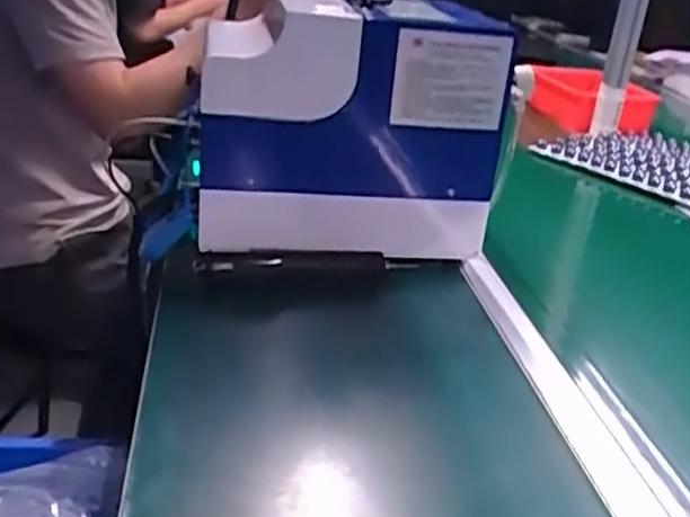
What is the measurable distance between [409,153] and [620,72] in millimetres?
686

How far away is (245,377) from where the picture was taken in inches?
28.74

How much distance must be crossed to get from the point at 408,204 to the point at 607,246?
61.8 cm

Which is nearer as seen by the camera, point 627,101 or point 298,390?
point 298,390

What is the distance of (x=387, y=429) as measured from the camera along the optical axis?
2.142 ft

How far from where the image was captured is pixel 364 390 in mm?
712

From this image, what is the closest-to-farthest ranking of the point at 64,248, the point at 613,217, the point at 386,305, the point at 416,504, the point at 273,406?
the point at 416,504
the point at 273,406
the point at 386,305
the point at 64,248
the point at 613,217

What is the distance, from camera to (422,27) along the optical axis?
0.705 metres

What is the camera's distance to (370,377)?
728 millimetres

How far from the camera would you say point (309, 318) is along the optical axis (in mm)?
798

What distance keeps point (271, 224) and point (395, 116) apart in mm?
174

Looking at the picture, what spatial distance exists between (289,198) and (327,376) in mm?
195

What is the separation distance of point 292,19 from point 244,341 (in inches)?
12.10

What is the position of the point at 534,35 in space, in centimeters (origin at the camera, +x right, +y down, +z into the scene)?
(57.2, -67.2, 232.8)

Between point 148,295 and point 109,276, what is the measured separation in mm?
296

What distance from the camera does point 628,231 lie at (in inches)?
50.48

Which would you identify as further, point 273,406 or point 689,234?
point 689,234

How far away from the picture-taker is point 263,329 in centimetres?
77.5

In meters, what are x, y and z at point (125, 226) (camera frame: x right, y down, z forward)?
(-0.312, -0.045, 1.108)

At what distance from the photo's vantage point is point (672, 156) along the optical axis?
4.236ft

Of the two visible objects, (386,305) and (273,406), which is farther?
(386,305)

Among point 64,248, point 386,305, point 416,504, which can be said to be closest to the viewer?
point 416,504

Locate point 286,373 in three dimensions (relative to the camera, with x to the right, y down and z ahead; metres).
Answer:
(-0.056, 0.110, 0.748)
